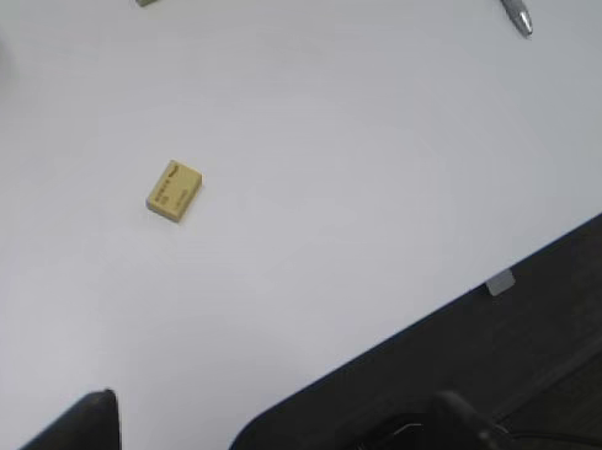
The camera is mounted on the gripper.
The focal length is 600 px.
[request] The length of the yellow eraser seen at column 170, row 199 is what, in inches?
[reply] 1.2 in
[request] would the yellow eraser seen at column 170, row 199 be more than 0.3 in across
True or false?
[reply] true
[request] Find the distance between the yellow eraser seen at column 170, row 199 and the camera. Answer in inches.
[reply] 12.9 in
